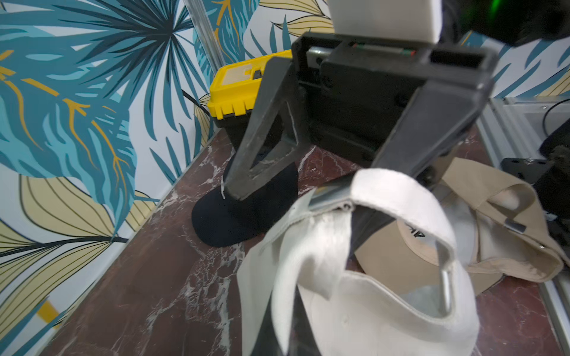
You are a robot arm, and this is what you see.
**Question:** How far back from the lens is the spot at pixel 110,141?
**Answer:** 17 in

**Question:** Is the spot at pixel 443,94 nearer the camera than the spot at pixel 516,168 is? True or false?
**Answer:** true

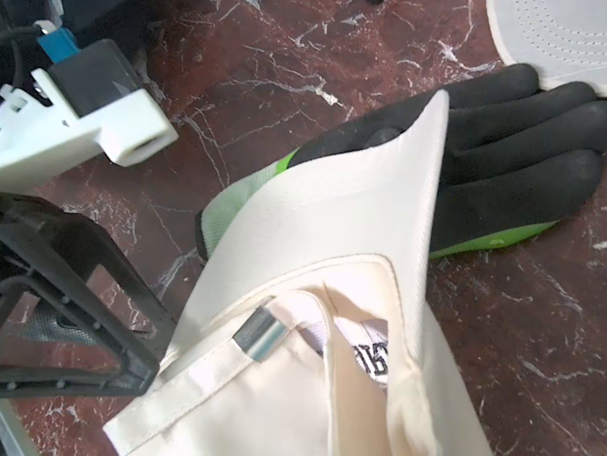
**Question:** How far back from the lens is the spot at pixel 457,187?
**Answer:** 9 in

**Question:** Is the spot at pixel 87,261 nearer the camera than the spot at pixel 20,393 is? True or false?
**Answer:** false

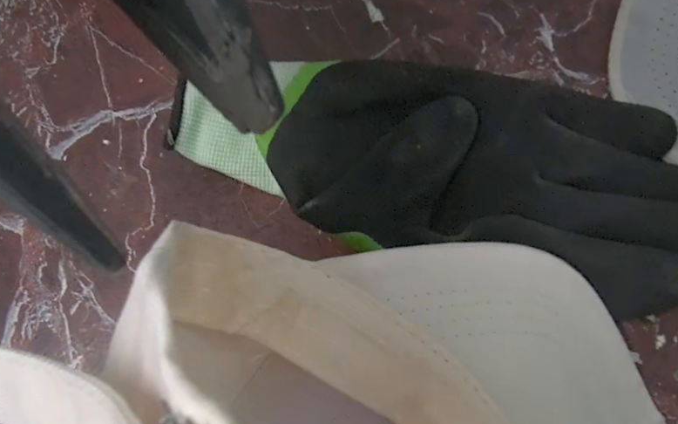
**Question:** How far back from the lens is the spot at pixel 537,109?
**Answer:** 11 in

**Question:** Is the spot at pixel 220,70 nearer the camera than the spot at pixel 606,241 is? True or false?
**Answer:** true

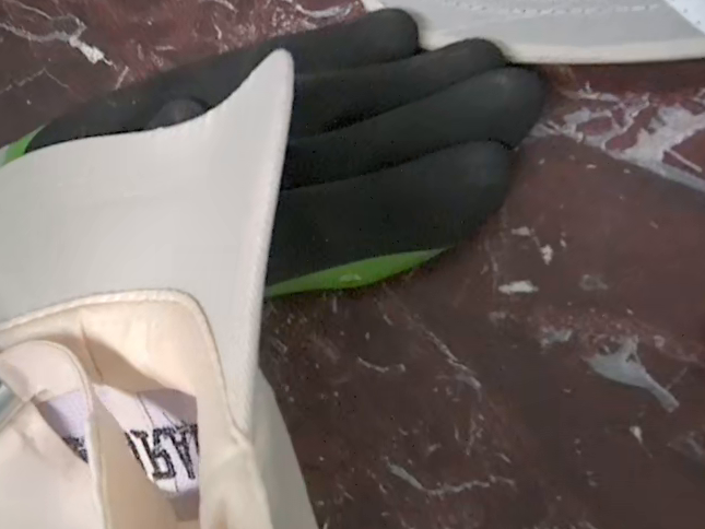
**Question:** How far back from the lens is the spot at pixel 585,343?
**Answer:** 10 in

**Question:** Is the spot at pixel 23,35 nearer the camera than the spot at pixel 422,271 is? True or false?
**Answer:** false

